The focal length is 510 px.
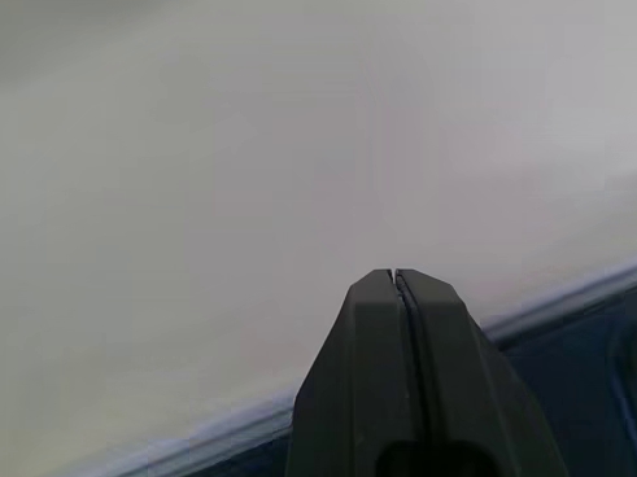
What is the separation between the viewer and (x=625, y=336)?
10.2cm

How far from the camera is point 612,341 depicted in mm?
102

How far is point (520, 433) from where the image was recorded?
2.32 inches

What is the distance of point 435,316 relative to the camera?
7.2cm

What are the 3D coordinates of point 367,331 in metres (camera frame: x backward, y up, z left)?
(-0.071, -0.013, -0.007)

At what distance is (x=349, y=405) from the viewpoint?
61 millimetres

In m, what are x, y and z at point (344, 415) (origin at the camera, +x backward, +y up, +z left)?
(-0.060, -0.021, -0.003)

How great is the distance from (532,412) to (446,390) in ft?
0.040

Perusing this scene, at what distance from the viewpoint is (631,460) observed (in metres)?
0.100

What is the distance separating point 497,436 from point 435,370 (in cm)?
1.1

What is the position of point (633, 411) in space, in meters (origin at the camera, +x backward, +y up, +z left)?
(-0.099, -0.035, -0.064)

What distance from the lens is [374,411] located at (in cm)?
5.9

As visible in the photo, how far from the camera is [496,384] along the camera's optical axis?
0.065m

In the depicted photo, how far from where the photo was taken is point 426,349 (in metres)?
0.067
